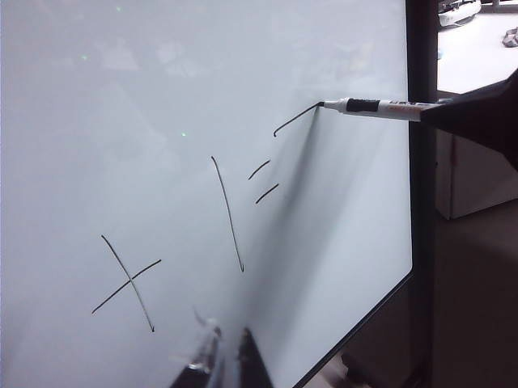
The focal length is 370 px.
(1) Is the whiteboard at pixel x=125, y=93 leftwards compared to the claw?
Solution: yes
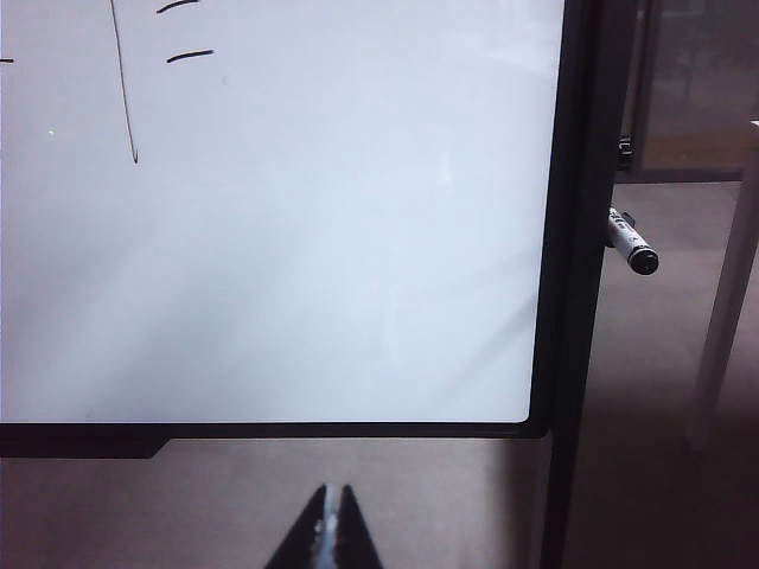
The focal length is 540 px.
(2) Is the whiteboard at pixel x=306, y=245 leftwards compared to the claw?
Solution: yes
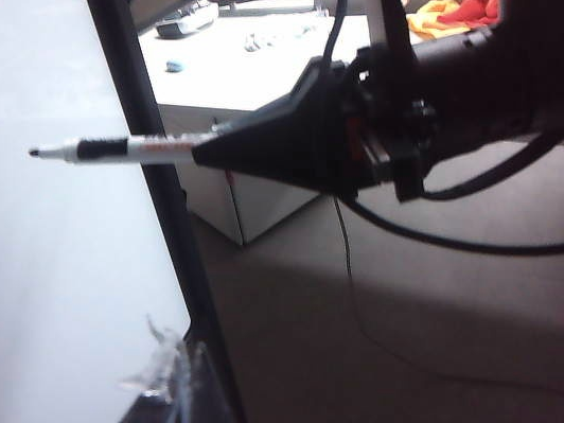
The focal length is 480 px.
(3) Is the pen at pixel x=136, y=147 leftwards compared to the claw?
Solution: yes
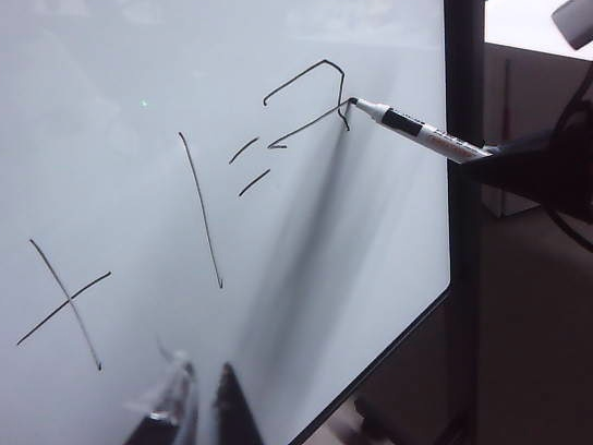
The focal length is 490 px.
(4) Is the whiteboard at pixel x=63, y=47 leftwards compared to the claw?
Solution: yes
